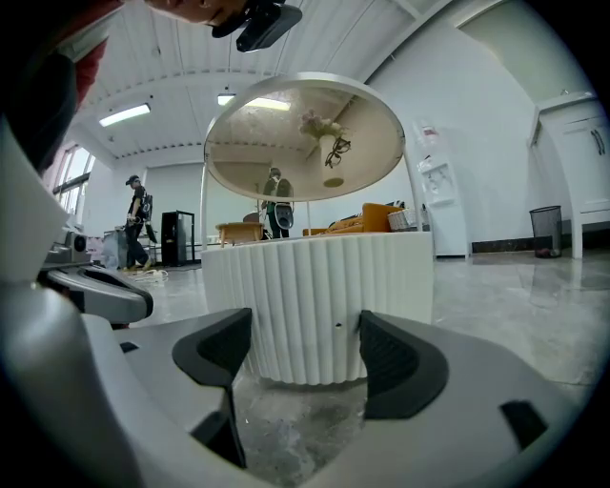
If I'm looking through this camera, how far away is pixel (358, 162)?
about 41.2 cm
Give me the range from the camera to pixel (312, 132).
about 29.0 cm
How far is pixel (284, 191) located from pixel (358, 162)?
about 32.8 cm
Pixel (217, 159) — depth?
about 31.3 cm
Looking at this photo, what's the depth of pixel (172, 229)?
about 231.0 cm
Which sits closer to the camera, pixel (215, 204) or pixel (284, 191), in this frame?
pixel (284, 191)
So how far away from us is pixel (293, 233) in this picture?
about 368.2 cm
